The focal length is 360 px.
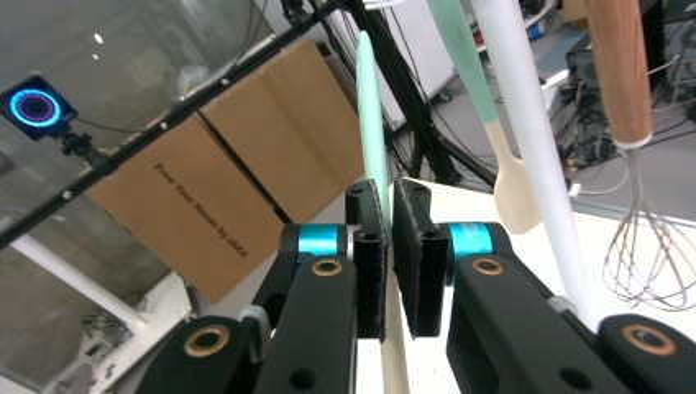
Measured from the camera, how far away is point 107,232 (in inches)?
98.91

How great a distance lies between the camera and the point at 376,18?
1.379m

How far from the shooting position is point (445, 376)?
0.445m

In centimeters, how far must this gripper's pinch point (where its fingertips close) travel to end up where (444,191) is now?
67.3

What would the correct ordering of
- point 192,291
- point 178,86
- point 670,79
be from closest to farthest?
point 670,79, point 178,86, point 192,291

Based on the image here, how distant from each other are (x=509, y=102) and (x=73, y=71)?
107.12 inches

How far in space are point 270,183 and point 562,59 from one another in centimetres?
194.7

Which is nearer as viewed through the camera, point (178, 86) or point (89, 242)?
point (178, 86)

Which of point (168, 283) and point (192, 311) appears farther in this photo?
point (168, 283)

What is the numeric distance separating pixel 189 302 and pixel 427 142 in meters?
1.734

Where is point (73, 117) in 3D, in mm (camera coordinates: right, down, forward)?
(-764, -222, 983)

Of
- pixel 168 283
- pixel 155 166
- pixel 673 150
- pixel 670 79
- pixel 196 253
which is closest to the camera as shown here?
pixel 673 150

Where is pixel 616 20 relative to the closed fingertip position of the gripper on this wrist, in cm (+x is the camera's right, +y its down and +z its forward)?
(11.3, -8.8, 4.8)

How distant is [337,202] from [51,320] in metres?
2.185

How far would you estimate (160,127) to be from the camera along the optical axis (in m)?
1.159

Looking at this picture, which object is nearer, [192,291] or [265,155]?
[265,155]

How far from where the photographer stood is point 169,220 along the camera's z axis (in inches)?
76.34

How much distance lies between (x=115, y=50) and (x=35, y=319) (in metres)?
1.917

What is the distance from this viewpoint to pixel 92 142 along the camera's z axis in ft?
3.589

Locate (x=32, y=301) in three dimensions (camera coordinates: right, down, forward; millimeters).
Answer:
(-2152, 712, 2412)

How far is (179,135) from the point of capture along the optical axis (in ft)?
6.144

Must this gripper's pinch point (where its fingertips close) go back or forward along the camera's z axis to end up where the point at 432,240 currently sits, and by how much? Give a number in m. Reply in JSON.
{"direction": "back", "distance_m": 0.035}

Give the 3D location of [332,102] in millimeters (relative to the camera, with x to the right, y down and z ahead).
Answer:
(-93, -584, 2206)

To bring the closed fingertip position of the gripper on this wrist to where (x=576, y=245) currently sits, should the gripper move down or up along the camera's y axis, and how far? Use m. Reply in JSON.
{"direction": "down", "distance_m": 0.025}

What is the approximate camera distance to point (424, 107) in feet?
5.205

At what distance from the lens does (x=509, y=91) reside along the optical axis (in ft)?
0.624

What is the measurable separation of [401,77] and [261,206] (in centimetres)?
114.3
